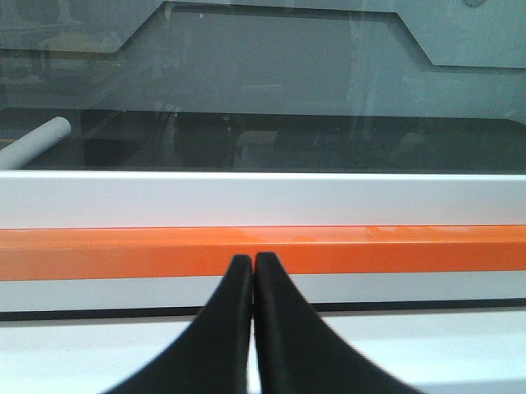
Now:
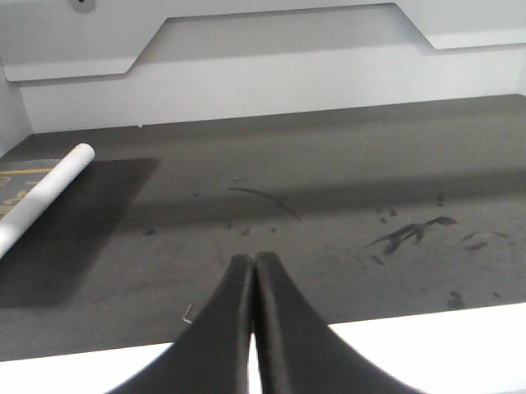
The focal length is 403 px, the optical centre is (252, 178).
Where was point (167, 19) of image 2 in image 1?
[164, 2]
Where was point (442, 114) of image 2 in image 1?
[436, 129]
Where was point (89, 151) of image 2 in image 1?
[66, 125]
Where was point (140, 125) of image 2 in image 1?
[124, 111]
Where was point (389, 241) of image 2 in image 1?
hidden
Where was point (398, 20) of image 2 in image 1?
[399, 31]
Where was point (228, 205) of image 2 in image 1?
hidden
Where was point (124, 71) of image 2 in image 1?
[113, 51]
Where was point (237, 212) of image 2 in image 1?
hidden
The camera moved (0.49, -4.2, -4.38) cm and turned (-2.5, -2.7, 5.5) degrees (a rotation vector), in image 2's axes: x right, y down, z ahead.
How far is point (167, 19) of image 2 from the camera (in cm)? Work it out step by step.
Match in image 1: (164, 2)
Lens distortion: small
Without the rotation = (164, 2) rotated by (2.5, 2.7, -5.5) degrees = (165, -9)
Shift in y = -9 - 19 = -28 px
Pixels from centre = -9 - 178 = -187 px
Depth = (focal length · move down - pixels from centre · move ahead) / shift = (403 · (-4.2) - (-187) · (-4.38)) / (-28) = (-1692.6 - 819.06) / (-28) = -2511.66 / (-28) = 89.7 cm
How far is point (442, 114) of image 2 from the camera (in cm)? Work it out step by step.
Match in image 1: (436, 129)
Lens distortion: small
Without the rotation = (436, 129) rotated by (2.5, 2.7, -5.5) degrees = (454, 91)
Shift in y = 91 - 114 = -23 px
Pixels from centre = 91 - 178 = -87 px
Depth = (focal length · move down - pixels from centre · move ahead) / shift = (403 · (-4.2) - (-87) · (-4.38)) / (-23) = (-1692.6 - 381.06) / (-23) = -2073.66 / (-23) = 90.2 cm
